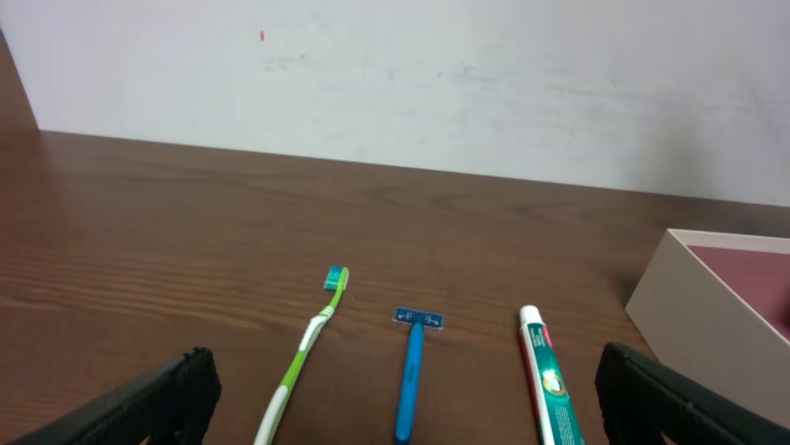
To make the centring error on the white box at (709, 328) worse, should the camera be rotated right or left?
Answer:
Left
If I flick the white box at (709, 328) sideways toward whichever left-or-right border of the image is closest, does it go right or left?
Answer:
Right
